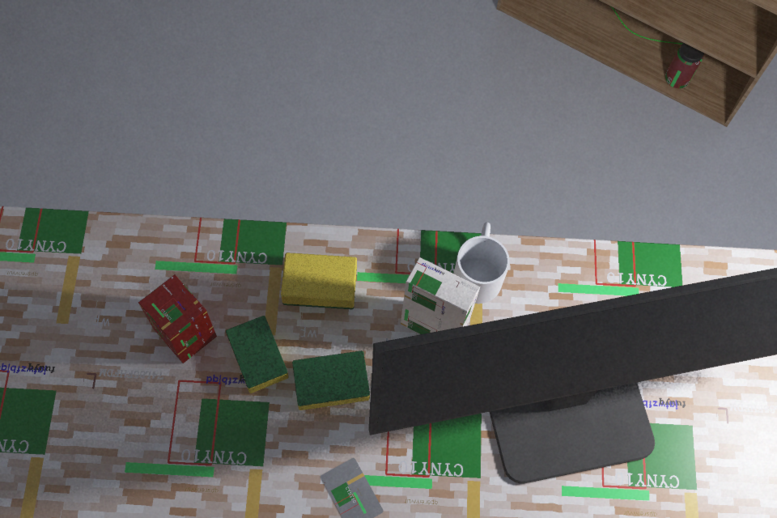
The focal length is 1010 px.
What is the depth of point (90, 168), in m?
2.464
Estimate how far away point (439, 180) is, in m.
2.482
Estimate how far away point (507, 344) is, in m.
1.032
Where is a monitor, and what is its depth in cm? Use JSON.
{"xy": [572, 371], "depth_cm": 119.5}
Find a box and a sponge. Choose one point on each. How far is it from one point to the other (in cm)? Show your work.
Box: pixel (178, 318), depth ≈ 135.7 cm
Sponge: pixel (331, 380), depth ≈ 141.8 cm
Offset across the image ≈ 22.3 cm
Depth offset = 141.8 - 135.7 = 6.1 cm
Total distance = sqrt(offset across the image^2 + depth offset^2) = sqrt(22.3^2 + 6.1^2) = 23.1 cm
